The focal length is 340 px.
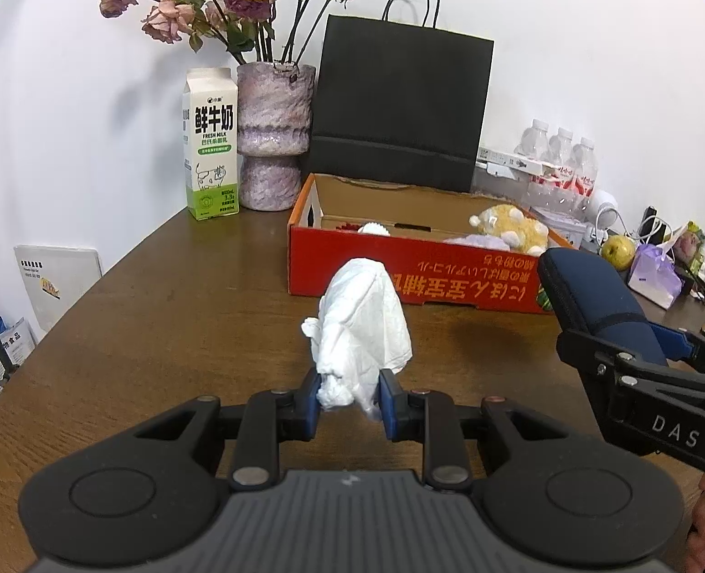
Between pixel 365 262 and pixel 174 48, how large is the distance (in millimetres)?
648

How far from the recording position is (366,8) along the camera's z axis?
45.0 cm

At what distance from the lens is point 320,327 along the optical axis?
13.7cm

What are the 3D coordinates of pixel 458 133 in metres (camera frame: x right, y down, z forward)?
(0.159, -0.230, 0.458)

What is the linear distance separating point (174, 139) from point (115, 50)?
27.6cm

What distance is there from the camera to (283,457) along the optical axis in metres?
0.178

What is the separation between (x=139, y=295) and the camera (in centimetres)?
29.7

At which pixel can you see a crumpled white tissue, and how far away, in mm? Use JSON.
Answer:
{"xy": [365, 322], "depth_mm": 143}

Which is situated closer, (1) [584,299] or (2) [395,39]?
(1) [584,299]

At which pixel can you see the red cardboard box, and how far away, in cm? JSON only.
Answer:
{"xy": [417, 281], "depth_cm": 31.4}

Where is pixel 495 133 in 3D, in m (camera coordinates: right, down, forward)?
(0.272, -0.292, 0.561)

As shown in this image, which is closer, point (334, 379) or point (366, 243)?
point (334, 379)

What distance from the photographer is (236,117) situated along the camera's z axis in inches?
17.05

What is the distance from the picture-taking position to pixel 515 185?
50.5 cm

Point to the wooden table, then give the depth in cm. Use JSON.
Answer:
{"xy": [171, 308], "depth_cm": 28.6}

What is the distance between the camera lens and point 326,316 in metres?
0.134

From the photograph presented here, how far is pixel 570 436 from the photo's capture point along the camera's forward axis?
67mm

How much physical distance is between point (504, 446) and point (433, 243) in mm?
239

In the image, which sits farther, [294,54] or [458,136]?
[294,54]

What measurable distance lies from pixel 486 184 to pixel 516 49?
29.4cm
